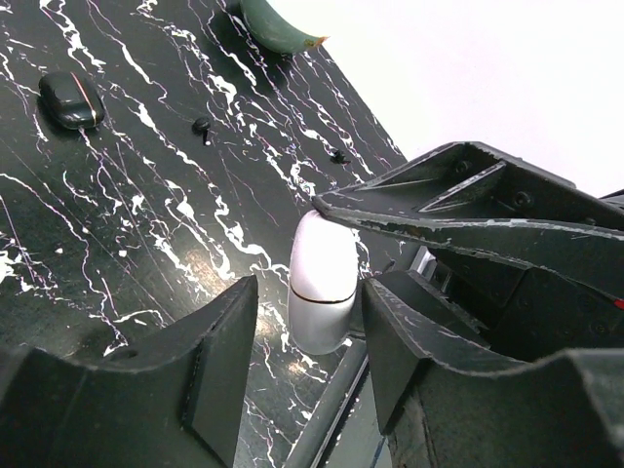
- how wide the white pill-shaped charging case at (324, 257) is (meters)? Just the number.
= 0.022
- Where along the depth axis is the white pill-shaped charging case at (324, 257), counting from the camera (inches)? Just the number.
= 4.7
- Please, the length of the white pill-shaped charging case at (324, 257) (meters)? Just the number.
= 0.046
